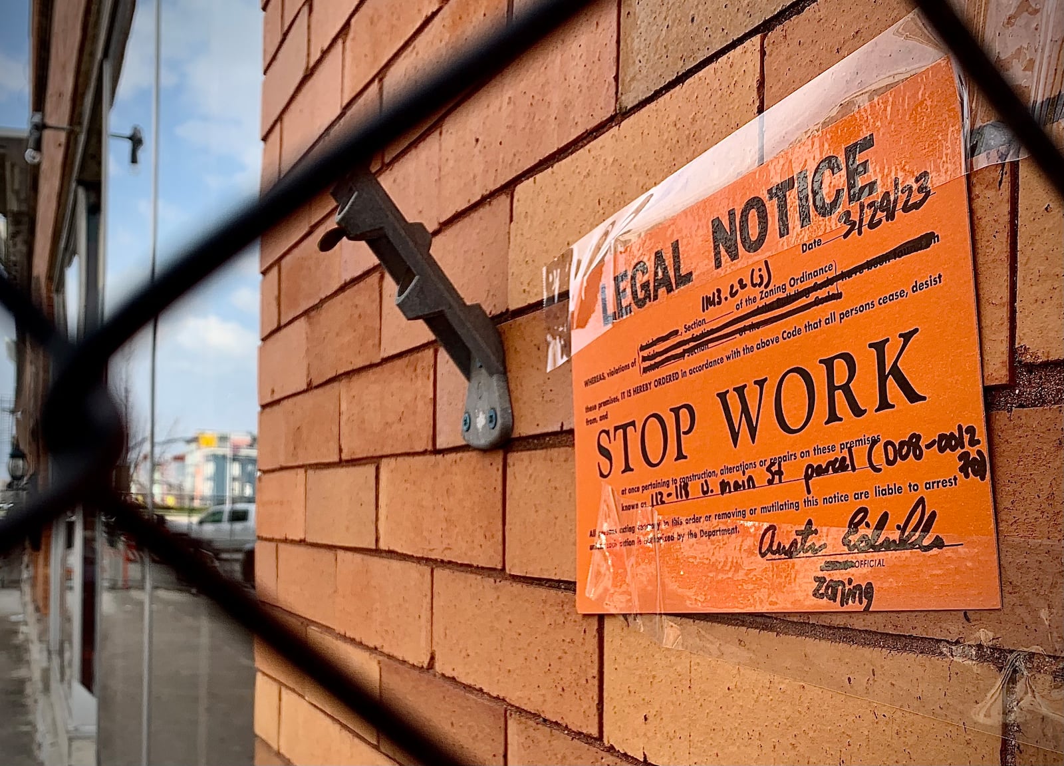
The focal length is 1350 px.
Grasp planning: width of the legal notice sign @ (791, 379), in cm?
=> 26.9
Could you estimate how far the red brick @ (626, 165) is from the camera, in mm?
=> 733
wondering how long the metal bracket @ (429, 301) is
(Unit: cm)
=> 17.5
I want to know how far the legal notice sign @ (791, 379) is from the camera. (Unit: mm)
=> 612
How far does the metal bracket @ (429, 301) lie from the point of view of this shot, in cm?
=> 78.4
